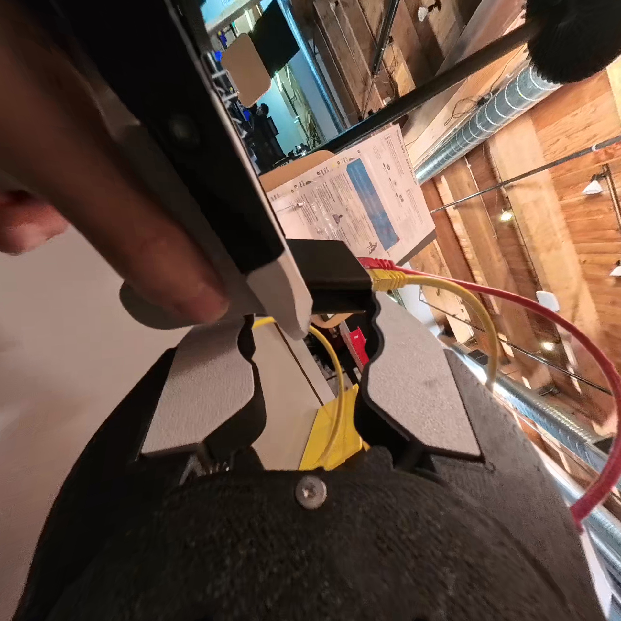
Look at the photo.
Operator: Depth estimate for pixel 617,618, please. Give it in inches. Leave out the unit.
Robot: 165.1
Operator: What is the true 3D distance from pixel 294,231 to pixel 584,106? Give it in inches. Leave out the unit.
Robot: 132.6
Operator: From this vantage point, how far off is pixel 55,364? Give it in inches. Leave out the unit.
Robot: 6.0
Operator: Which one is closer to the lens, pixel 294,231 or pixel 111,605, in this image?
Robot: pixel 111,605
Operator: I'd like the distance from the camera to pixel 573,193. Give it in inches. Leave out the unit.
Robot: 105.8
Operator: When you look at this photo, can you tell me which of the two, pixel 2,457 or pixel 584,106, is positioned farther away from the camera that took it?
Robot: pixel 584,106
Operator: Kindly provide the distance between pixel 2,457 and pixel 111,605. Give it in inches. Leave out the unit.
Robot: 5.3
